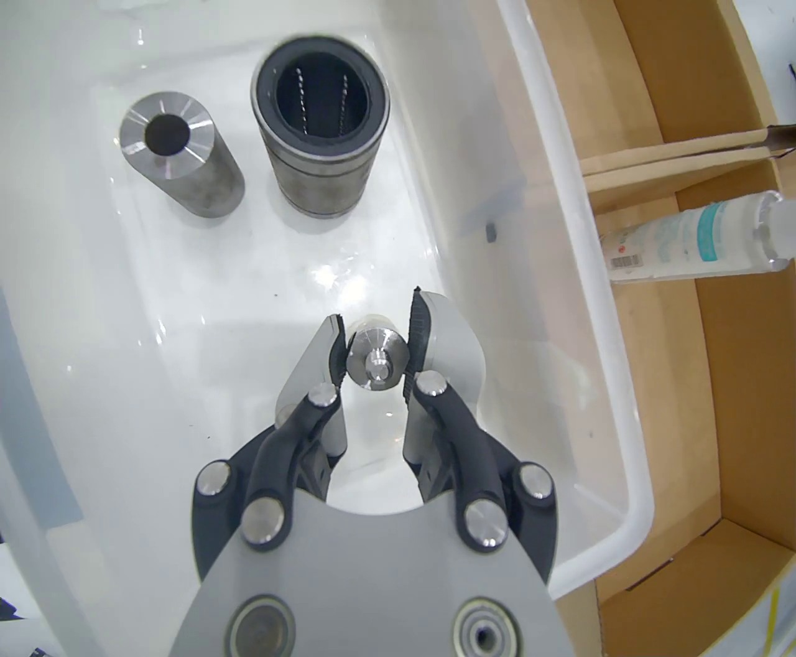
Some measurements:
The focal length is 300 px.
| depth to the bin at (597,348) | 4 inches. |
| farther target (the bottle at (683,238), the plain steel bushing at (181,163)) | The bottle. |
